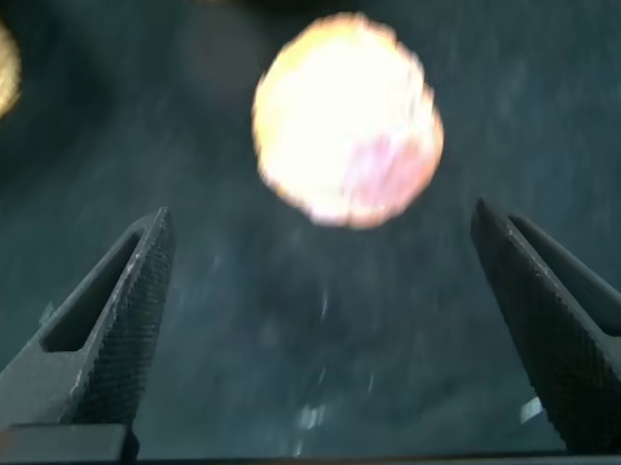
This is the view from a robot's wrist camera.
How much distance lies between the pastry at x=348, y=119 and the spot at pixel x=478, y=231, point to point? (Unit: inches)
2.2 inches

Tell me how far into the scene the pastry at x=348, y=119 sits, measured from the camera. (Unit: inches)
5.7 inches

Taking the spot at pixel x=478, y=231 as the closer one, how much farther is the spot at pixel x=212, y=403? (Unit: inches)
3.0 inches

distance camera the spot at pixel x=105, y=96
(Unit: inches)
6.7 inches

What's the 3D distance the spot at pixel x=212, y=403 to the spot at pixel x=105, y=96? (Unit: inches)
5.8 inches

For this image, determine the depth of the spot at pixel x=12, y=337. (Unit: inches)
6.7 inches

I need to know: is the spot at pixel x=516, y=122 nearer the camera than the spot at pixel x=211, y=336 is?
no

